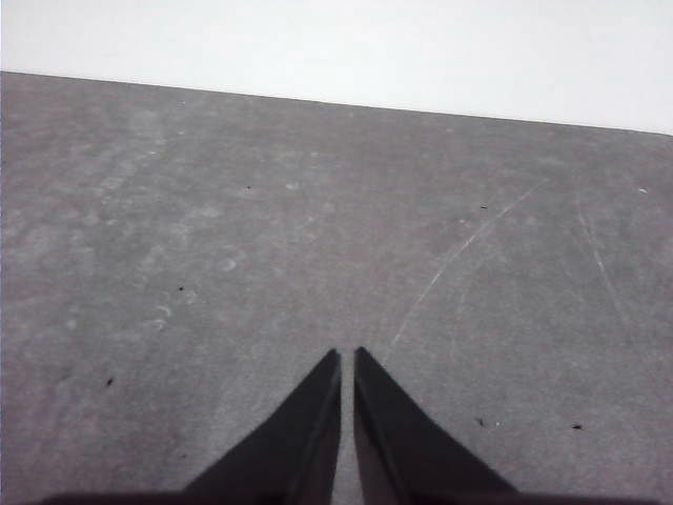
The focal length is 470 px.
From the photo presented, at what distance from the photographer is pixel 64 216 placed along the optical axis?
1.257 ft

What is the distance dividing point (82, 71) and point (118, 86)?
0.066 m

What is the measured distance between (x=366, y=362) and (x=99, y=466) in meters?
0.170

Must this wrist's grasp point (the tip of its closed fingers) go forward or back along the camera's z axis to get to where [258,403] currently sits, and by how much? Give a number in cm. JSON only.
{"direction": "forward", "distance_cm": 12.8}

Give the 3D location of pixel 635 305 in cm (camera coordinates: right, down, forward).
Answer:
(21.7, 4.1, 35.6)

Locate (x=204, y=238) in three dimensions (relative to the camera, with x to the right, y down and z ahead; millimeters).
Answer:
(-111, -10, 376)

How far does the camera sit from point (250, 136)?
0.565 m

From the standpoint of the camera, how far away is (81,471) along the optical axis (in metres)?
0.212

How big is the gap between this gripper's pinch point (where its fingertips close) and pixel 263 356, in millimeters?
167

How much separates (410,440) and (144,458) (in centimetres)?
18.6

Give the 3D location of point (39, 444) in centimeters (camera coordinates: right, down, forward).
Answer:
(-14.2, 9.0, 22.0)

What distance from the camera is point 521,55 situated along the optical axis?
65.3cm

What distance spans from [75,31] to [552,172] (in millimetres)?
660

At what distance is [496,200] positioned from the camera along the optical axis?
48.2cm

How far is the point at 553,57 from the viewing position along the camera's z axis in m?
0.652

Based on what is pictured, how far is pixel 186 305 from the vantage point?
0.309m

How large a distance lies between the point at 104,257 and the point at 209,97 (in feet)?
1.295

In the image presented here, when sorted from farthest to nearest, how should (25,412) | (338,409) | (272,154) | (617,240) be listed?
(272,154)
(617,240)
(25,412)
(338,409)

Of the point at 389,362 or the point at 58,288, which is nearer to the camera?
the point at 389,362

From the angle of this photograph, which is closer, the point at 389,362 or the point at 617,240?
the point at 389,362

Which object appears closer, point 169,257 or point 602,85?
point 169,257

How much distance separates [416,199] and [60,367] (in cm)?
32.8

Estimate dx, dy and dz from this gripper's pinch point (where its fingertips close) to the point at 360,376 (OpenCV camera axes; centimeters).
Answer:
(0.2, -0.2, -1.9)

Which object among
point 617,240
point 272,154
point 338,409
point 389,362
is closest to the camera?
point 338,409

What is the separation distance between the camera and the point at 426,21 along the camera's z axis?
2.081 feet

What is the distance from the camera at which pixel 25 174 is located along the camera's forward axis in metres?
0.435

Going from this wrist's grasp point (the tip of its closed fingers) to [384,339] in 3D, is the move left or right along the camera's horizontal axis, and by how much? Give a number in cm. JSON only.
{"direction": "right", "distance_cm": 2.4}
